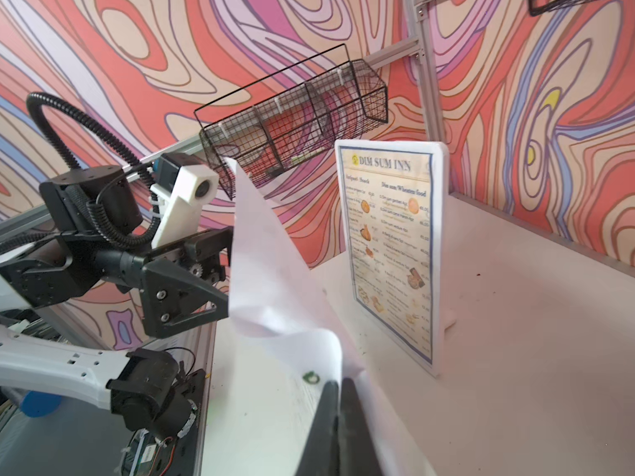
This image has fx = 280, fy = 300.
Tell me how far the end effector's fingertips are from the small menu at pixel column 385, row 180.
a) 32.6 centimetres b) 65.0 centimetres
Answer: a
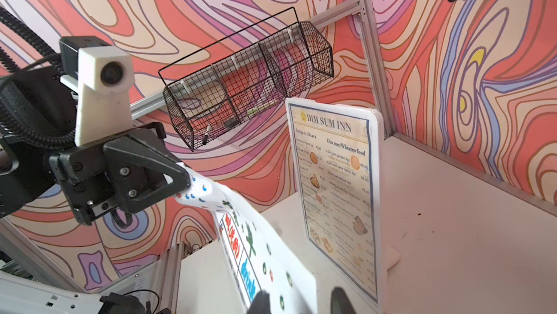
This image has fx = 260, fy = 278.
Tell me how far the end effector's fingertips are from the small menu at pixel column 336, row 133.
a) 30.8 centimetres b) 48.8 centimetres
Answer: a
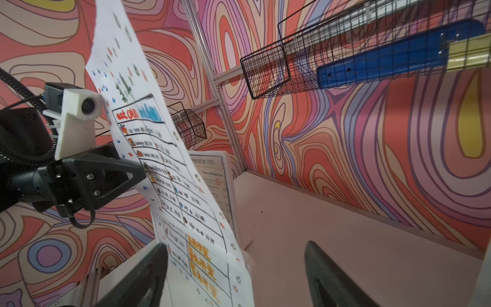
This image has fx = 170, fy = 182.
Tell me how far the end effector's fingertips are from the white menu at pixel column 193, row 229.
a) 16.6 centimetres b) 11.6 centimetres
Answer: b
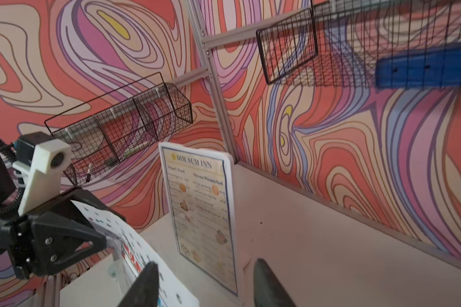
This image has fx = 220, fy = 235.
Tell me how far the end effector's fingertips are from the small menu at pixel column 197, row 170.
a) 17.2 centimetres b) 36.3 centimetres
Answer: b
